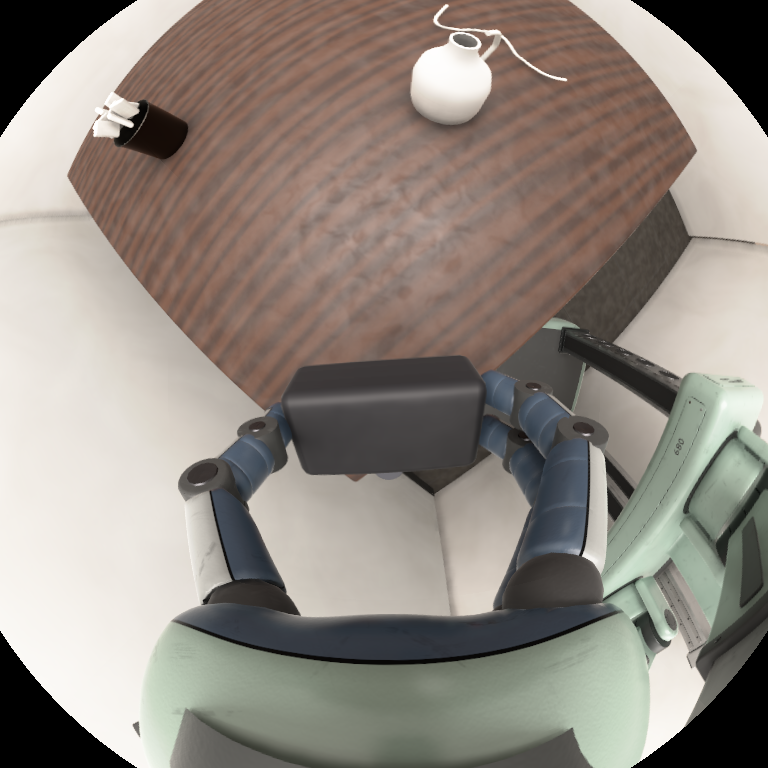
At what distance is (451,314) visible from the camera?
0.402m

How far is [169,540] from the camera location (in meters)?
0.379

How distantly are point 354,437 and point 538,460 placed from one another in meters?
0.077

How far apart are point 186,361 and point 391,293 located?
2.484 ft

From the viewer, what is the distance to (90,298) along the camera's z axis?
0.488m

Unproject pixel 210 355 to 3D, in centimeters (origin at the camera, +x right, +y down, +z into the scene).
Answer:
(-31.9, -5.2, 43.5)

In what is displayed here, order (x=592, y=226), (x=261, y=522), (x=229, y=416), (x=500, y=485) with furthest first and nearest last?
1. (x=500, y=485)
2. (x=229, y=416)
3. (x=261, y=522)
4. (x=592, y=226)

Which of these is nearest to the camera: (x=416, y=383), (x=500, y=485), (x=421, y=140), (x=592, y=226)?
(x=416, y=383)

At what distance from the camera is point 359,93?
258 millimetres

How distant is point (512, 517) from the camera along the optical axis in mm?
996

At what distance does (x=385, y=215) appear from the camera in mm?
347

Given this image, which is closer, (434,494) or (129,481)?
(129,481)

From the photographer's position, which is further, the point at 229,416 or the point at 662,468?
the point at 229,416

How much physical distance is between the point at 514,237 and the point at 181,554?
0.844 metres

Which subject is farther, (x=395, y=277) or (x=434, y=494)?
(x=434, y=494)

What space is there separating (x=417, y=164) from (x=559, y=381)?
3.150 ft

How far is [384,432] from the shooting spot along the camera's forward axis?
0.117 metres

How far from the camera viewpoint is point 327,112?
27.4 cm

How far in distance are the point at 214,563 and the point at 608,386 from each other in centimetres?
146.6

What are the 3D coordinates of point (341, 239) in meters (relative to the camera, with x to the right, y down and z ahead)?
(-0.062, -0.212, 0.362)

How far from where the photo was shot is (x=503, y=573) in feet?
2.691

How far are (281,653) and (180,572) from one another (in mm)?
616

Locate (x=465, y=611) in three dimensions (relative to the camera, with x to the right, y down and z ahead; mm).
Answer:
(322, 898, 792)
